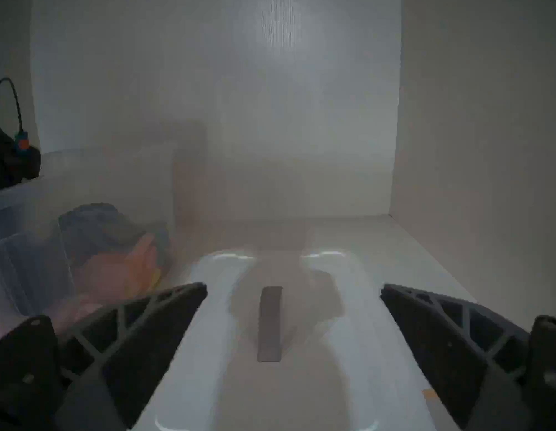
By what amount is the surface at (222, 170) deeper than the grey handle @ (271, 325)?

392 millimeters.

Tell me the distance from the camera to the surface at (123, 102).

640 millimeters.

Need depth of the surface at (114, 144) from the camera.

676 millimeters.

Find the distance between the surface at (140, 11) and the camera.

564 millimeters.

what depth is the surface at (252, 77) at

619 millimeters.

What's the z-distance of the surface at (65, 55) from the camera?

594 millimeters.

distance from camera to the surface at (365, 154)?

677 millimeters.

